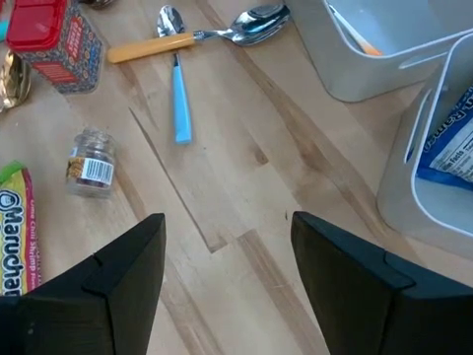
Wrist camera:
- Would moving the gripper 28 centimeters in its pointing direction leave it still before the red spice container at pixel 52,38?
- No.
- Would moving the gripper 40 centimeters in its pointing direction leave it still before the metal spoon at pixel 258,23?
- No.
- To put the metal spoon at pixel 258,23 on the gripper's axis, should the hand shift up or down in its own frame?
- It's up.
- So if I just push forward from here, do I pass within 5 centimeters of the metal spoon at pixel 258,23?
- No.
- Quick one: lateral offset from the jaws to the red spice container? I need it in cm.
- 14 centimeters to the left, approximately.
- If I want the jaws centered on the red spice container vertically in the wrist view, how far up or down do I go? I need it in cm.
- 7 centimeters up relative to the gripper axis.
